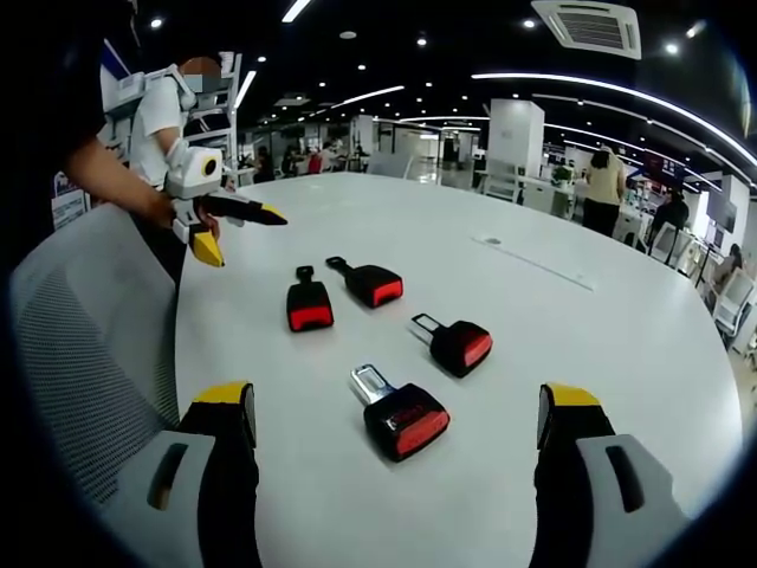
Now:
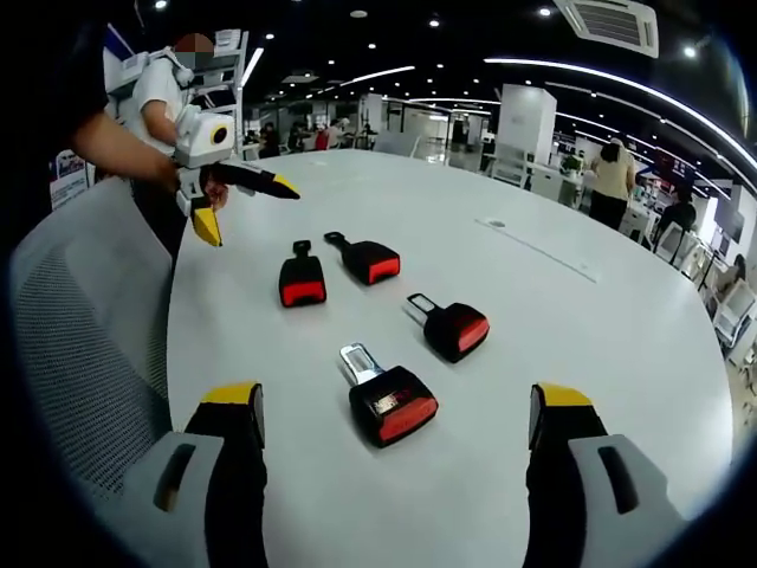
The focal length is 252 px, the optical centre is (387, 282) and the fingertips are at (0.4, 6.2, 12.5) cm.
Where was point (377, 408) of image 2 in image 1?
[393, 425]
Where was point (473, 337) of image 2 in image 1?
[478, 352]
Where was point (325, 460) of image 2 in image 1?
[343, 477]
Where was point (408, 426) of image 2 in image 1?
[422, 440]
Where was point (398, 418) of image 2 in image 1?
[413, 433]
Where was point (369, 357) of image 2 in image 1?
[380, 377]
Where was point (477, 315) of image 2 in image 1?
[480, 331]
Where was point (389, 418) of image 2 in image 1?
[405, 433]
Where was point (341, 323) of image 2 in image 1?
[348, 346]
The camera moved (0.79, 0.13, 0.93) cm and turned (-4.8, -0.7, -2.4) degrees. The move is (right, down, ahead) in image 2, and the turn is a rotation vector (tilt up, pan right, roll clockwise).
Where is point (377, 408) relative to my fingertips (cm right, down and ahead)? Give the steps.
In image 1: (393, 425)
Lens distortion: large, but it has little effect on this depth
With the camera's turn undone = (393, 425) rotated by (4.8, 0.7, 2.4) degrees = (390, 399)
Shift in x = 390 - 377 = 13 px
Pixels from centre = 390 - 387 = 3 px
Depth = (focal length × move right - pixels from centre × move ahead) / shift = (252 × 0.79 - 3 × 0.93) / 13 = (199.08 - 2.79) / 13 = 196.29 / 13 = 15.1 cm
Right of the camera ≈ -0.6 cm
Down from the camera ≈ 8.3 cm
From the fingertips = (right, down, depth) - fingertips = (-0.6, 8.3, 15.1) - (0.4, 6.2, 12.5) = (-1.0, 2.1, 2.6) cm
Between the fingers? no
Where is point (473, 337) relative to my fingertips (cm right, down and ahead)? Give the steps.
In image 1: (478, 352)
Lens distortion: small
With the camera's turn undone = (478, 352) rotated by (4.8, 0.7, 2.4) degrees = (477, 334)
Shift in x = 477 - 473 = 4 px, too small to triangulate
Estimated depth ≈ 21.2 cm
Right of the camera ≈ 7.7 cm
Down from the camera ≈ 5.0 cm
From the fingertips = (right, down, depth) - fingertips = (7.7, 5.0, 21.2) - (0.4, 6.2, 12.5) = (7.3, -1.2, 8.7) cm
Between the fingers? no
